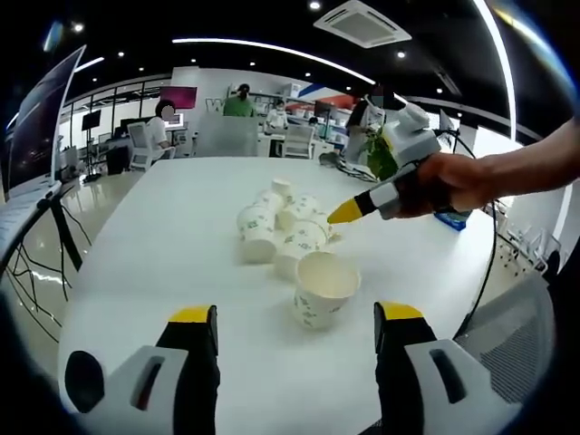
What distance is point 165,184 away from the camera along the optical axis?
22.12 inches

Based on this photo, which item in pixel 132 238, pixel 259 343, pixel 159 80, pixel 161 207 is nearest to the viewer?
pixel 259 343

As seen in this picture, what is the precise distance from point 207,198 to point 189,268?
29.0 centimetres

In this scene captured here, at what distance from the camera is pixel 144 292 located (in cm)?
19.9

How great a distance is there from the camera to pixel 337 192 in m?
0.71

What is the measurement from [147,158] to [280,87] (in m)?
4.21

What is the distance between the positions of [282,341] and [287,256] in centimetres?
11.9

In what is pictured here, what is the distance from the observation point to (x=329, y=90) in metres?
4.61

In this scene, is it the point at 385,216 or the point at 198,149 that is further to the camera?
the point at 198,149

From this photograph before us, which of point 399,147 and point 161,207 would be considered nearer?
point 399,147

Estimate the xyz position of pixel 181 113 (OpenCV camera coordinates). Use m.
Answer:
(-1.560, -1.433, 2.001)

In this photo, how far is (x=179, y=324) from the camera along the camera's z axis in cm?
7.4

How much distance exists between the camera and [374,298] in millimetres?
267

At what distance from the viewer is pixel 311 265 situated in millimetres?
215

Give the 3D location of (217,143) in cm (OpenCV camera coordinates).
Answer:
(-52.4, -49.9, 114.0)

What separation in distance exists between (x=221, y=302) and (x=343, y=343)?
6.62 inches

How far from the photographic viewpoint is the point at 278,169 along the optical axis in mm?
894
